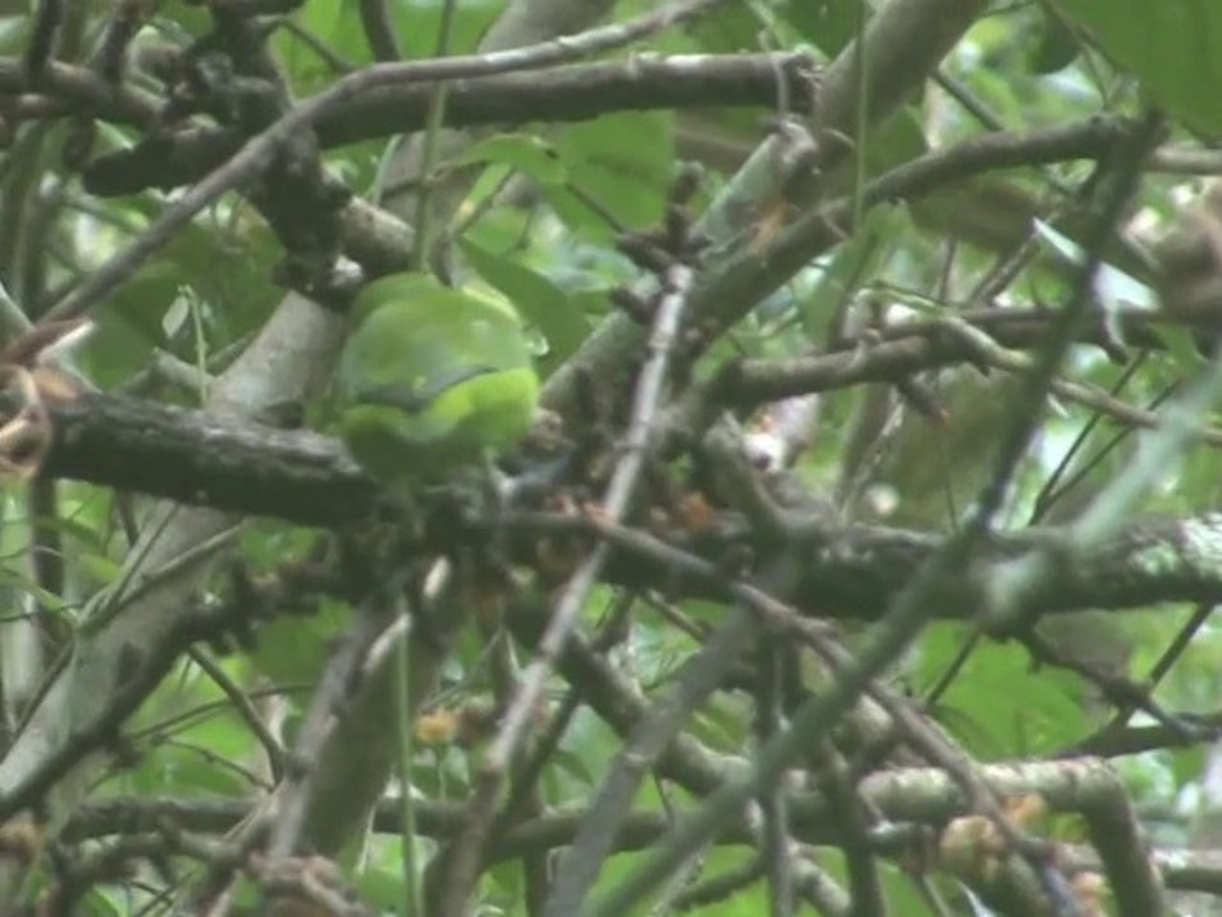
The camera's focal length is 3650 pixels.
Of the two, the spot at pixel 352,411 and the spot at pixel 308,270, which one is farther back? The spot at pixel 308,270.
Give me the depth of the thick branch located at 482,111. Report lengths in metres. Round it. Approximately 1.4 metres.
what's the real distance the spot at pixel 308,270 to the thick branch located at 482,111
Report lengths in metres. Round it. Approximately 0.1 metres.
